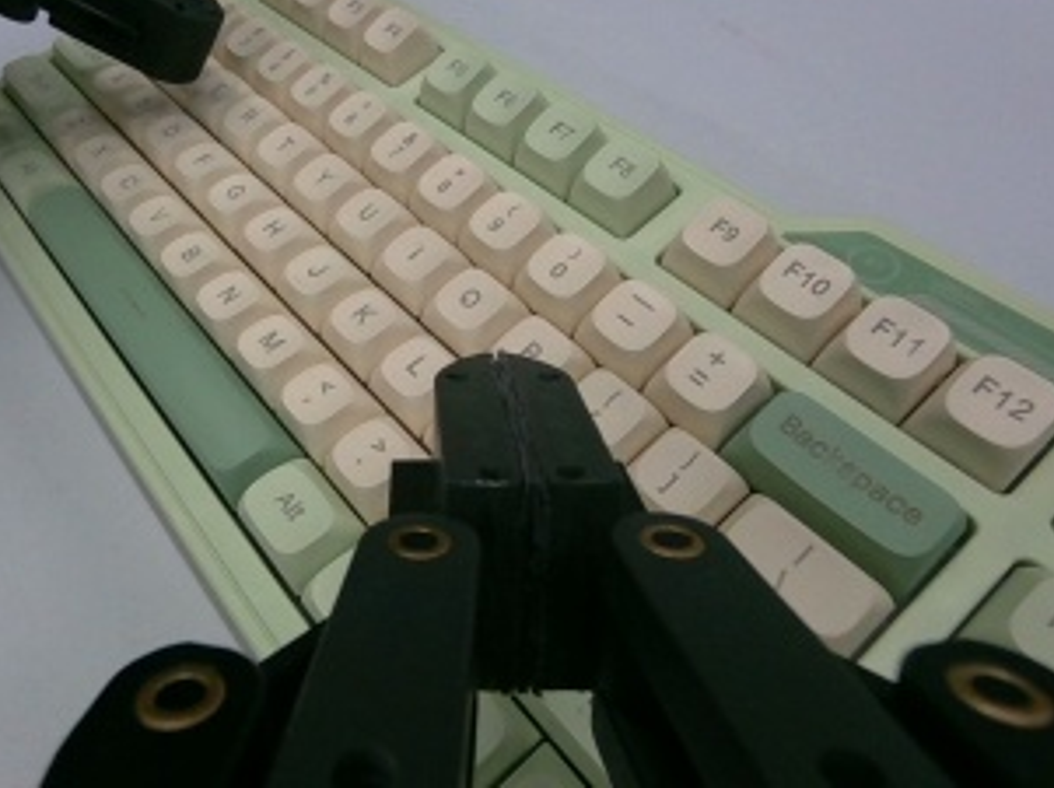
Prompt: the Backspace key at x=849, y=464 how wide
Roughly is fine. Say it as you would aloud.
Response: two centimetres

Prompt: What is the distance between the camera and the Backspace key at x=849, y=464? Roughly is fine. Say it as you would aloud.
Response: thirteen centimetres

